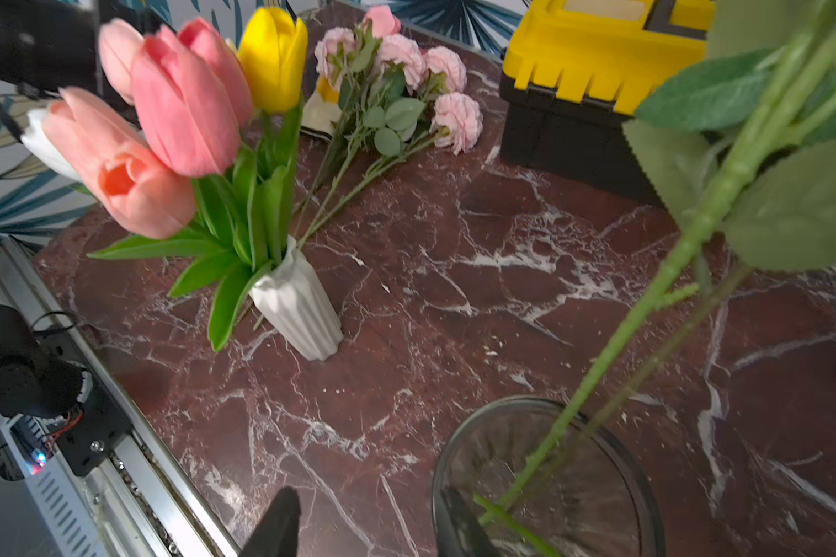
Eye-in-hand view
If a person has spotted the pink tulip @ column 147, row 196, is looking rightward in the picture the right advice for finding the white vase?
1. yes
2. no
1
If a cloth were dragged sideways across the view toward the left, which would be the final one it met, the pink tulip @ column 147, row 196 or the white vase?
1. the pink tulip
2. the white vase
1
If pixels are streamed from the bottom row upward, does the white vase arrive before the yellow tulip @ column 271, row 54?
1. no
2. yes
2
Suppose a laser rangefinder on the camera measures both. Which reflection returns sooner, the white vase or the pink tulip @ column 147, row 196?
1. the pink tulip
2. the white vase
1
